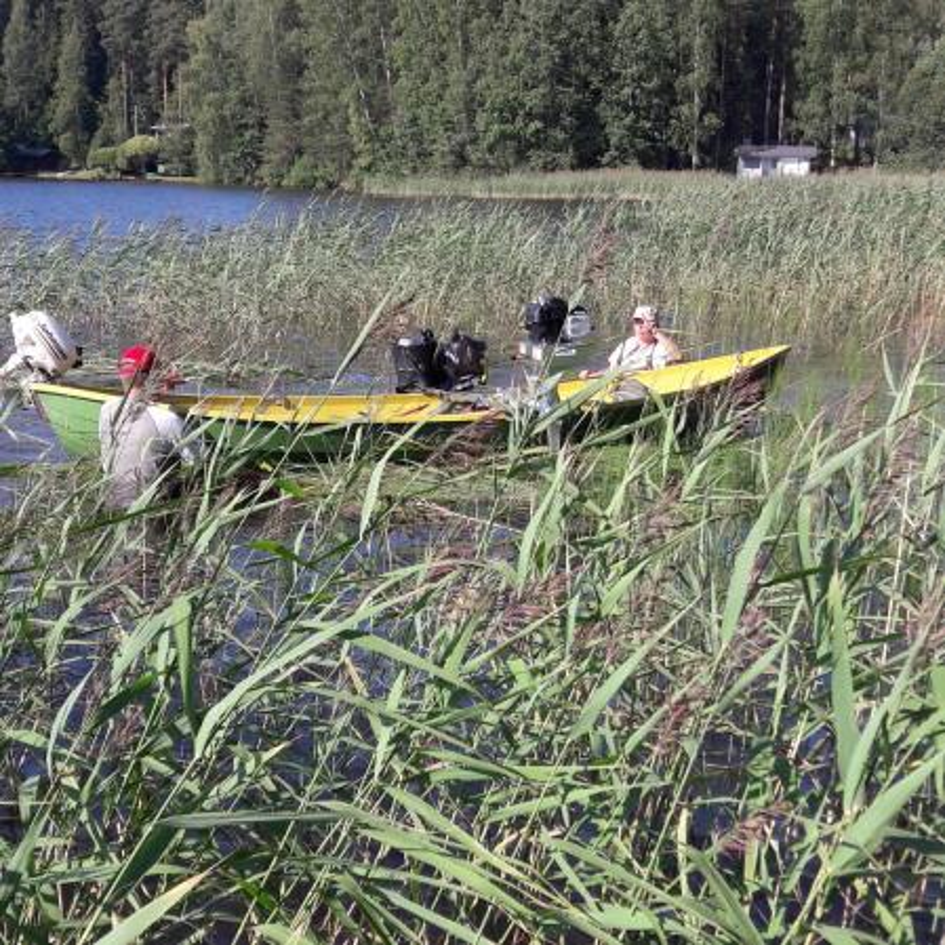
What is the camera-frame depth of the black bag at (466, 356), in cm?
892.2
